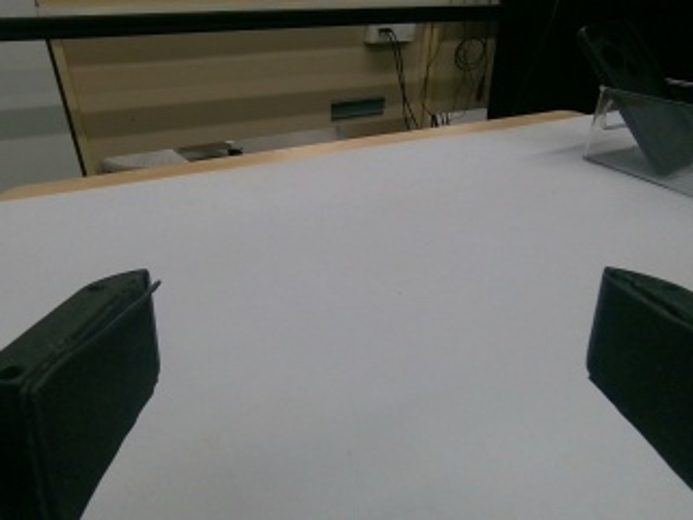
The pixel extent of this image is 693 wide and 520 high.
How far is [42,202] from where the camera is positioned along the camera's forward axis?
38.2cm

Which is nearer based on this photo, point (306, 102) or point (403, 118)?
point (306, 102)

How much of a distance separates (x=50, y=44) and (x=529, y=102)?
140.8cm

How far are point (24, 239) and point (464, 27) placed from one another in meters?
1.713

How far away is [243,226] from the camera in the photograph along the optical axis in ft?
1.165

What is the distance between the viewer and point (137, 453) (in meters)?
0.182

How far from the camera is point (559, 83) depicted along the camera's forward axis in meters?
1.474

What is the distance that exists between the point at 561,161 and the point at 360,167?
0.691ft

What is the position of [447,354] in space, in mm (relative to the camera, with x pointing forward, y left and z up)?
(239, -50, -47)

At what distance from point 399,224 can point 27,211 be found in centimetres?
30.2

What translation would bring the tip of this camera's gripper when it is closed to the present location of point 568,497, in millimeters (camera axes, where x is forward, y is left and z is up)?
(61, -77, -79)

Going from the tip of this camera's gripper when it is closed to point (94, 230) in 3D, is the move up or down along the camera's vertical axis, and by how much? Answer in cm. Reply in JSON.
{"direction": "up", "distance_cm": 3.0}

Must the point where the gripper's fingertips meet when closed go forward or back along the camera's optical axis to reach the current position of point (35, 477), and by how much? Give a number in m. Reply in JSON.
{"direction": "back", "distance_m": 0.057}

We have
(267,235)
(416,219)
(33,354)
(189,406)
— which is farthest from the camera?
(416,219)

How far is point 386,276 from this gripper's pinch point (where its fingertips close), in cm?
18.8

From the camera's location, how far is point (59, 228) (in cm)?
34.4

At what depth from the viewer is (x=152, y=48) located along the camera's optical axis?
4.161 feet

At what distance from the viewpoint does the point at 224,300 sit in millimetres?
273

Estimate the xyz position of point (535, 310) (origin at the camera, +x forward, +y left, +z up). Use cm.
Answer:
(27.3, -10.8, -2.9)

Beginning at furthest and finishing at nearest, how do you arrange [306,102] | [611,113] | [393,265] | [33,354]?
[306,102] → [611,113] → [393,265] → [33,354]

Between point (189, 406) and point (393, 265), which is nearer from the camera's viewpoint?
point (189, 406)

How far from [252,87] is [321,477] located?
144.6 cm

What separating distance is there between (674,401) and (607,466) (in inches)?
5.23

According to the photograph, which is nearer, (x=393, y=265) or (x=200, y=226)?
(x=393, y=265)

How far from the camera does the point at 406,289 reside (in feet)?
0.946

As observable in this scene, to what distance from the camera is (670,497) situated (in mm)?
177

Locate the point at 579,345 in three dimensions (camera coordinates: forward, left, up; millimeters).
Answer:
(248, -119, -44)
